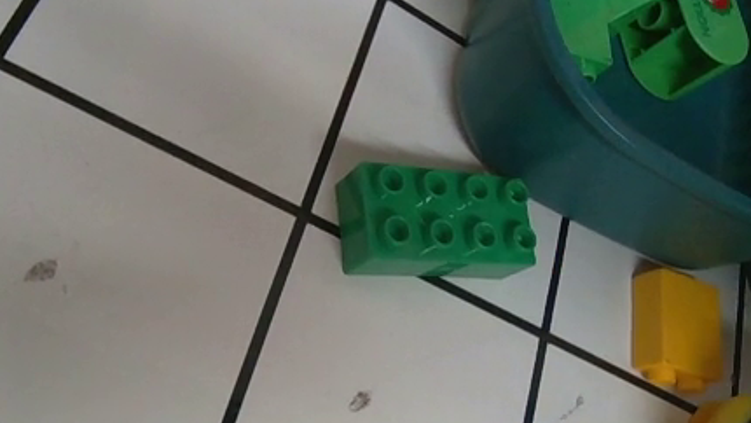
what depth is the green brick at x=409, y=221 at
21.4 cm.
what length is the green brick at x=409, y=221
6.3 cm.
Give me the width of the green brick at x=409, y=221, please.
3.3 cm.
